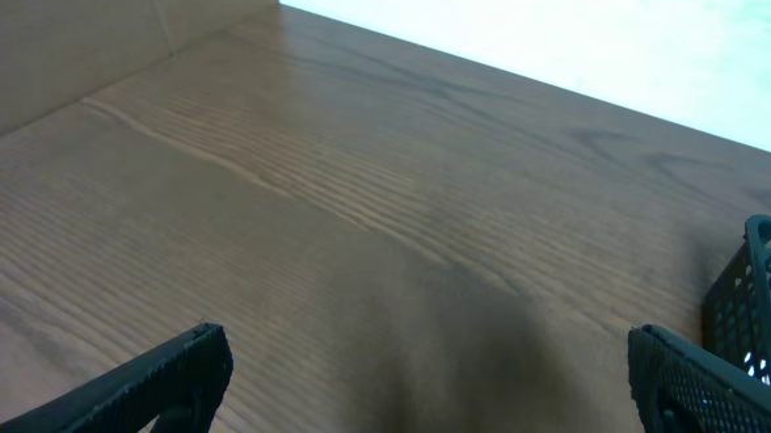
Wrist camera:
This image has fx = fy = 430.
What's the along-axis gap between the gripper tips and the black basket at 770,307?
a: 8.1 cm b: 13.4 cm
b
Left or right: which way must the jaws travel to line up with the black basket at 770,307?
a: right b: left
a
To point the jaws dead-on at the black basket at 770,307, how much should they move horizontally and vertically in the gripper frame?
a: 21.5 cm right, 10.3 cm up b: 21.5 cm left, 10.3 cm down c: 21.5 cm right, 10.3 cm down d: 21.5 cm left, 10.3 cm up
c
